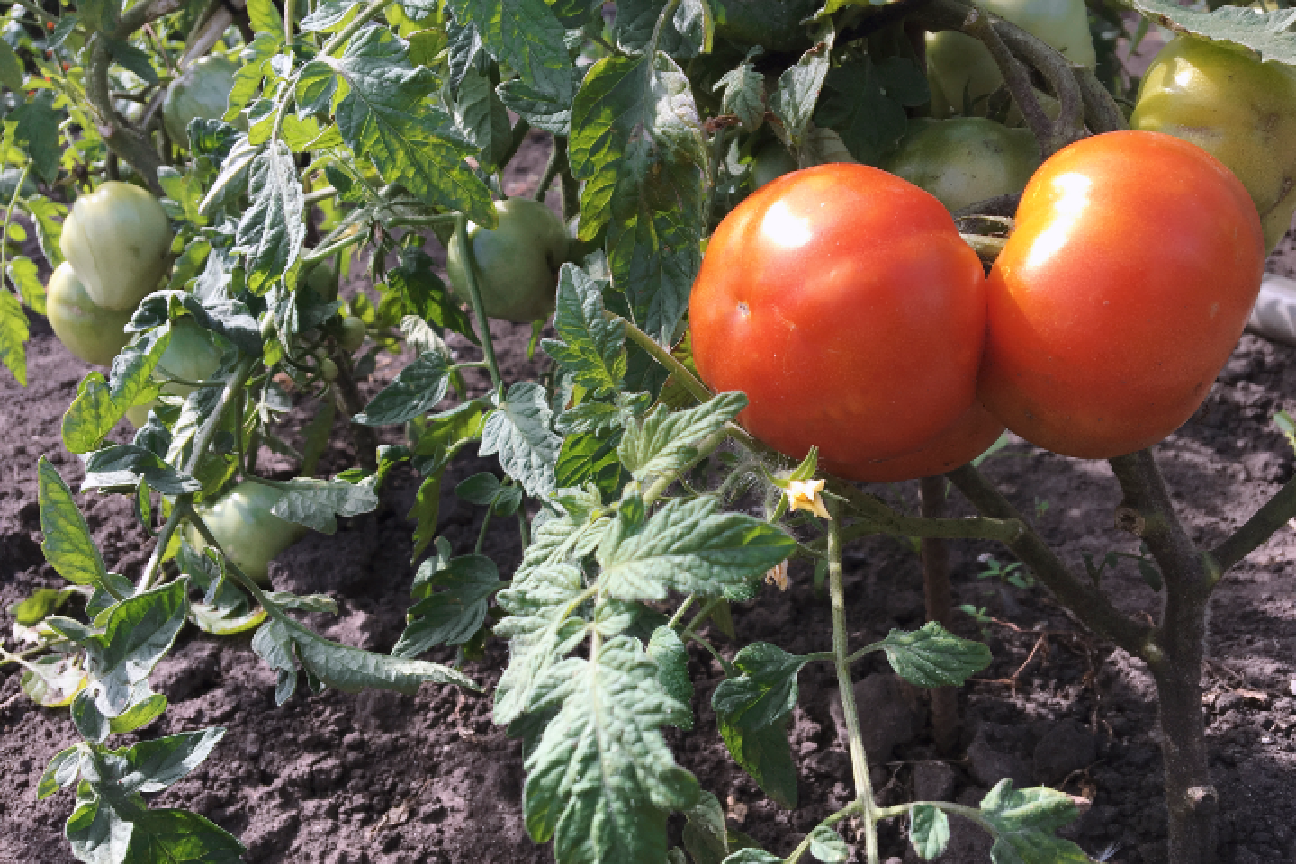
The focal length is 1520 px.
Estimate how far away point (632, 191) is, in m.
0.426
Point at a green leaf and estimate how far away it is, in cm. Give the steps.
Position in the image: (342, 663)
Opposite edges: (252, 647), (477, 688)
Apparent span = sqrt((477 - 252)^2 + (688 - 647)^2) = 229 px
True span: about 7.4 cm
Depth = focal length * true span / apparent span = 1520 * 7.4 / 229 = 49.1 cm
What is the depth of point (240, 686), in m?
0.687
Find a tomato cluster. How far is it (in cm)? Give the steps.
Position in the image: (962, 337)
Opposite edges: (697, 348), (1259, 272)
Apparent span = sqrt((1259 - 697)^2 + (348 - 272)^2) = 567 px
True span: about 14.3 cm
Depth = focal length * true span / apparent span = 1520 * 14.3 / 567 = 38.3 cm
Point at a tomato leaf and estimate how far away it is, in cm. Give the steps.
Position in the image: (605, 758)
Opposite edges: (602, 859), (609, 641)
Apparent span = sqrt((609 - 602)^2 + (859 - 641)^2) = 218 px
True span: about 4.8 cm
Depth = focal length * true span / apparent span = 1520 * 4.8 / 218 = 33.5 cm
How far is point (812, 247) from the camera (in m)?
0.385
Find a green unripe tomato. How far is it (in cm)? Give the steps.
Position in the image: (965, 159)
Opposite edges: (886, 159), (1039, 161)
Apparent span = sqrt((1039 - 886)^2 + (161 - 159)^2) = 153 px
True span: about 4.6 cm
Depth = focal length * true span / apparent span = 1520 * 4.6 / 153 = 45.7 cm
